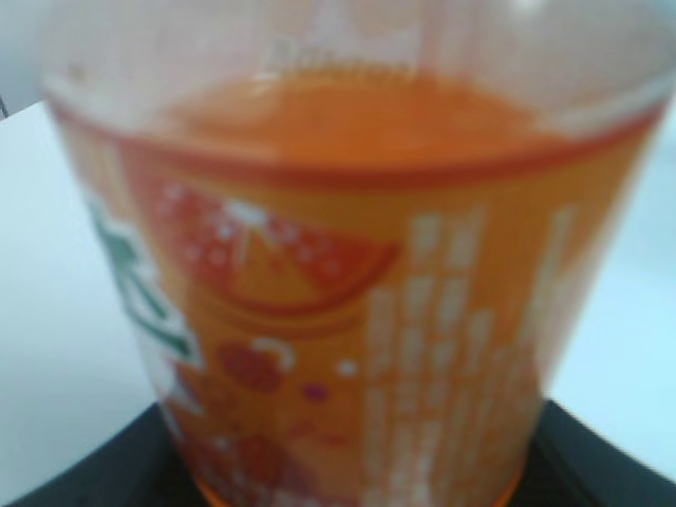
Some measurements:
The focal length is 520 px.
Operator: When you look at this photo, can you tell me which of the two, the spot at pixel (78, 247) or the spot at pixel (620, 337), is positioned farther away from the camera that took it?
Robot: spot at pixel (78, 247)
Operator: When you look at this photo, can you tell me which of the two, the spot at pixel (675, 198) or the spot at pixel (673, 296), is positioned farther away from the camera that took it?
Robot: spot at pixel (675, 198)
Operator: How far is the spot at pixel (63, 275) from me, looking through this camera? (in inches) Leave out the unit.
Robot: 9.6
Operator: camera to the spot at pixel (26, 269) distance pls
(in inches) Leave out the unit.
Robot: 9.8
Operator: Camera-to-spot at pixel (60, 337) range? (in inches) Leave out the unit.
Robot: 8.5
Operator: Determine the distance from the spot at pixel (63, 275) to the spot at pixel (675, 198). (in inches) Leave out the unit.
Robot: 12.1
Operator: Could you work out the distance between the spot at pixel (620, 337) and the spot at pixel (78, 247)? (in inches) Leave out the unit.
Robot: 9.8
